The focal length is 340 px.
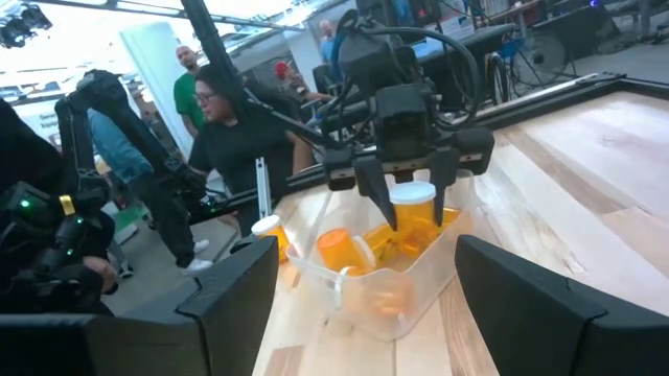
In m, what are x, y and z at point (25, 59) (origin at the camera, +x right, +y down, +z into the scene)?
(-3.131, -1.335, 3.393)

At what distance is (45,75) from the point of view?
3454 millimetres

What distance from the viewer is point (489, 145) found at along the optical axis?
351 millimetres

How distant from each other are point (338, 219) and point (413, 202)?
0.276m

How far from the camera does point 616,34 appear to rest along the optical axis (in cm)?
355.2

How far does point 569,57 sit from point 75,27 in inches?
200.92

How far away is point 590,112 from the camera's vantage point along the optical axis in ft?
1.955

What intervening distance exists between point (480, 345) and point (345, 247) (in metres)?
0.149

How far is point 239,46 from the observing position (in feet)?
13.507

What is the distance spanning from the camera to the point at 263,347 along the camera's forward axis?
0.365 m

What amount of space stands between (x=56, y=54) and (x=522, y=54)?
4.721m

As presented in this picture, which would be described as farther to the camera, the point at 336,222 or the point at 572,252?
the point at 336,222

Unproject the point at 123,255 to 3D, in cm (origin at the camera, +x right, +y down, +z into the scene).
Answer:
(-206.1, 61.8, 326.6)

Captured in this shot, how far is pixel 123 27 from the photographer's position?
133.09 inches

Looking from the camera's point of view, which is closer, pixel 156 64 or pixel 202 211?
pixel 202 211

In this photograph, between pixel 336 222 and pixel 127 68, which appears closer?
pixel 336 222

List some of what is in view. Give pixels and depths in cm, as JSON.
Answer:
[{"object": "white cap", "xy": [411, 195], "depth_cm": 32.8}]

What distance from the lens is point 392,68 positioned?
36.2 centimetres
